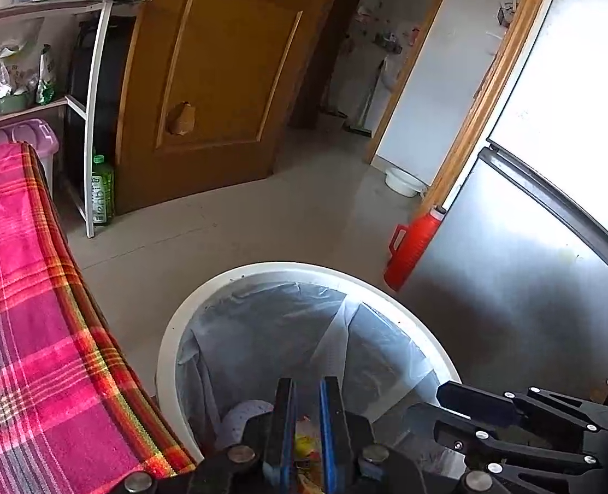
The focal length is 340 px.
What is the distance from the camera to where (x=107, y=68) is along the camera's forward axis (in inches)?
31.42

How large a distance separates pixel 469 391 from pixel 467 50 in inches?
92.12

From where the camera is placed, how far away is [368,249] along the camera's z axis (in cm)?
140.8

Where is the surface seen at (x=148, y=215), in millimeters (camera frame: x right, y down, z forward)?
(-548, -129, 1107)

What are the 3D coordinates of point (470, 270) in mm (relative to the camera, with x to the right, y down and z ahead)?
(315, 36, 584)

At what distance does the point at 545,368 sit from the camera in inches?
19.20

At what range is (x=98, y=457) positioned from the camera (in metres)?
0.095

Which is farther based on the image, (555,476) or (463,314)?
(463,314)

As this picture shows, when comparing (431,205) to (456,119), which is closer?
(431,205)

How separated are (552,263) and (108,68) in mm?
1213

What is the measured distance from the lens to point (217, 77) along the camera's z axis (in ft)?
3.426

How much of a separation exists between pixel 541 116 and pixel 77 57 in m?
1.247

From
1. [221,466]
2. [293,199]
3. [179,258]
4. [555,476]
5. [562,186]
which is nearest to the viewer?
[221,466]

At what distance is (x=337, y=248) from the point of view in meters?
1.324

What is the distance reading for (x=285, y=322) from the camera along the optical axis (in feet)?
1.069

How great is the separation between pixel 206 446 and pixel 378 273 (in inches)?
42.53

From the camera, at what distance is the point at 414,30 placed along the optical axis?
110.06 inches

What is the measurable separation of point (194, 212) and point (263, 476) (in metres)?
1.223

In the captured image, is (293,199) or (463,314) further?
(293,199)

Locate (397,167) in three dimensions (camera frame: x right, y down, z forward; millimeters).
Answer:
(677, -599, 2367)

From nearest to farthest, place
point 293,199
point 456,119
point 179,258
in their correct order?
point 179,258, point 293,199, point 456,119

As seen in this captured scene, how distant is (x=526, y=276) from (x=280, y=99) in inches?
47.50

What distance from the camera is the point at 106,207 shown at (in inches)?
37.24
